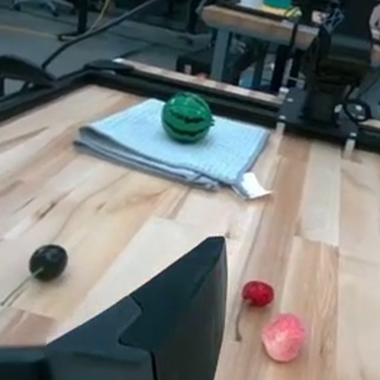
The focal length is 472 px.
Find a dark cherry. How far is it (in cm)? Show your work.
Pixel: (48, 263)
Edges: (29, 262), (67, 262)
Apparent size = 67 - 29 = 38 px
Physical size ≈ 2.4 cm
Depth = focal length · physical size / apparent size = 472 · 2.4 / 38 = 29.8 cm
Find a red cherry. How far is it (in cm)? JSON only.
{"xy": [255, 295], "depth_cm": 34.1}
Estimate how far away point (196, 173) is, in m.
0.504
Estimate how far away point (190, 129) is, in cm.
55.7
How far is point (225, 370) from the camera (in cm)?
28.7
